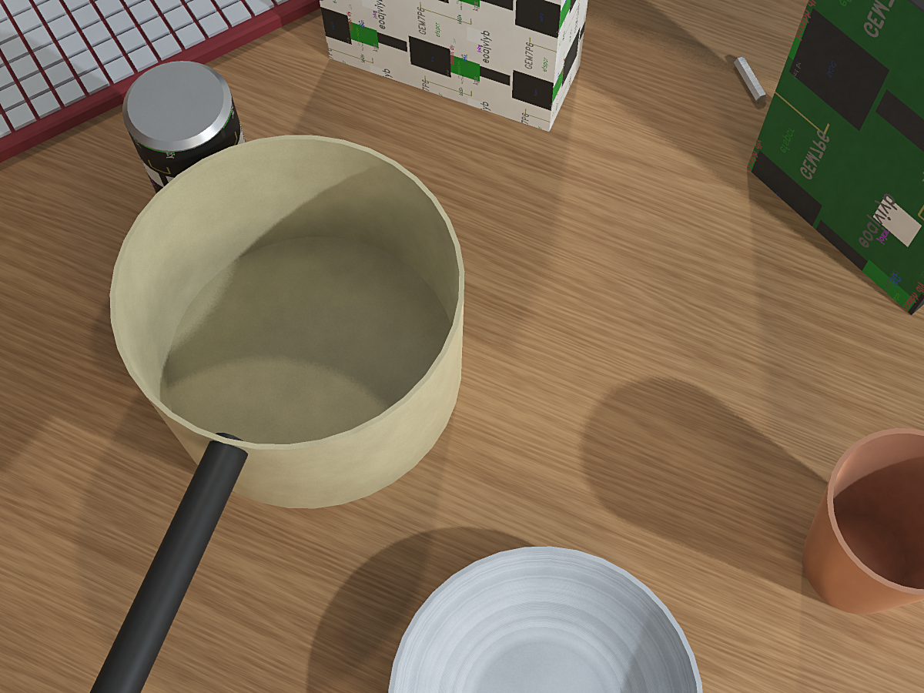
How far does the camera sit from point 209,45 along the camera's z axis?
0.88 m

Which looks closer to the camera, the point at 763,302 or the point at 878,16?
the point at 878,16

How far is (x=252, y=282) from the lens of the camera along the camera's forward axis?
804mm

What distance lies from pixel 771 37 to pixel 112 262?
0.50 metres

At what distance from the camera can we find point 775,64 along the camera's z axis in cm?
87.9

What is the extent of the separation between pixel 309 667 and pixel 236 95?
41.4 cm

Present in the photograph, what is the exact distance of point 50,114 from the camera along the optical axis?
85.1cm

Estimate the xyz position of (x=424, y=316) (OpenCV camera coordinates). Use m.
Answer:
(-0.025, -0.020, 0.792)

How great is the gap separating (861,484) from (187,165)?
17.37 inches

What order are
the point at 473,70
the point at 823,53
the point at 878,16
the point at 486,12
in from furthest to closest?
the point at 473,70, the point at 486,12, the point at 823,53, the point at 878,16

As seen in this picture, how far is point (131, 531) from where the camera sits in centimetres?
73.7

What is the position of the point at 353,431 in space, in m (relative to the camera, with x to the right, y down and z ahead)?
(-0.058, 0.045, 0.640)

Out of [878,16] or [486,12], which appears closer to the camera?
[878,16]

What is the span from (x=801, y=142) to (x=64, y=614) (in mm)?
543

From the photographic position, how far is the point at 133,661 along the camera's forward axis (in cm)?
57.0

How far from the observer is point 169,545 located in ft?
1.98

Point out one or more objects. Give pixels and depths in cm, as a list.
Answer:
- pot [282,342]: 78.5 cm

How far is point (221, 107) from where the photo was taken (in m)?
0.72
